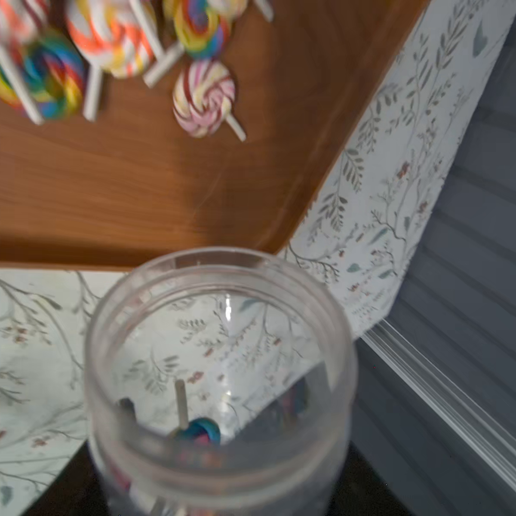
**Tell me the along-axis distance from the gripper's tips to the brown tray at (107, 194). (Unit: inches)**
2.4 inches

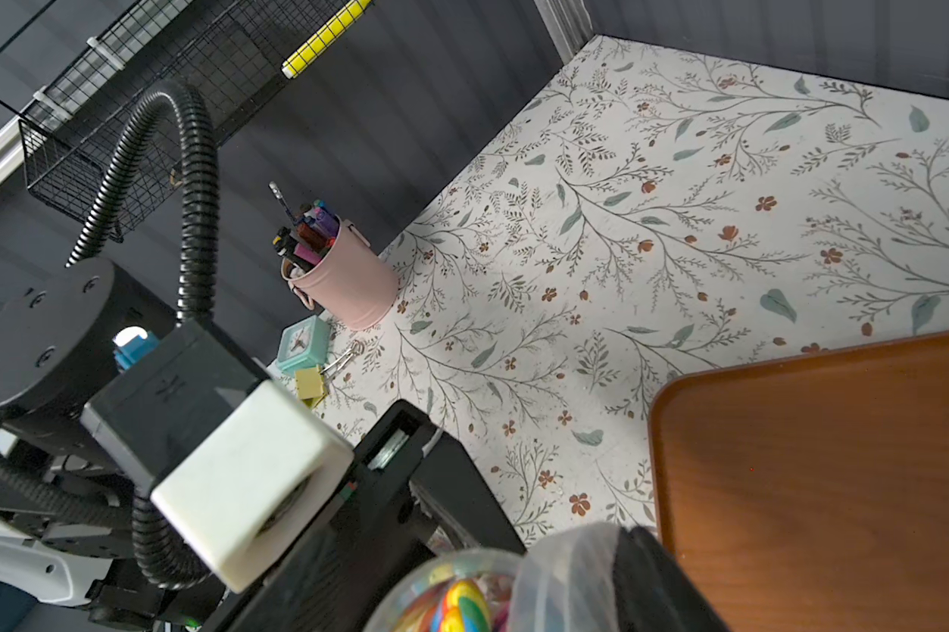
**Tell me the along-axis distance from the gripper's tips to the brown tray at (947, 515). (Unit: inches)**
5.2 inches

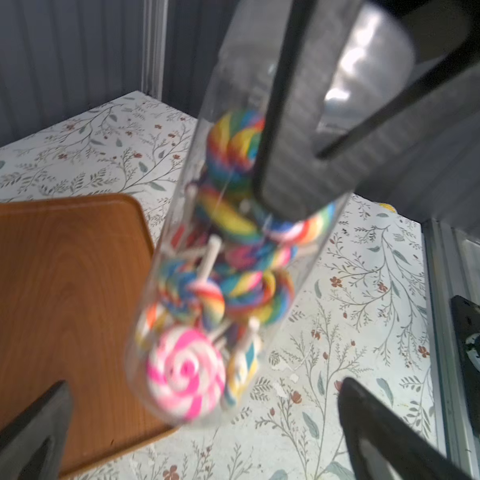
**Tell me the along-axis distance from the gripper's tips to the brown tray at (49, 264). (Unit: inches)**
8.4 inches

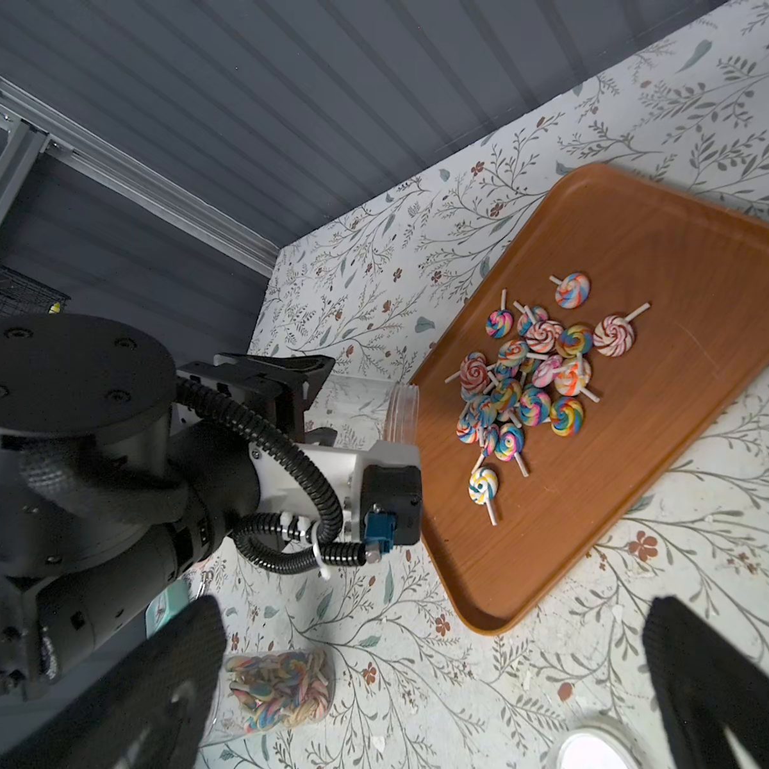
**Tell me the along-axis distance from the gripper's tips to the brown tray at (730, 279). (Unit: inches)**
7.9 inches

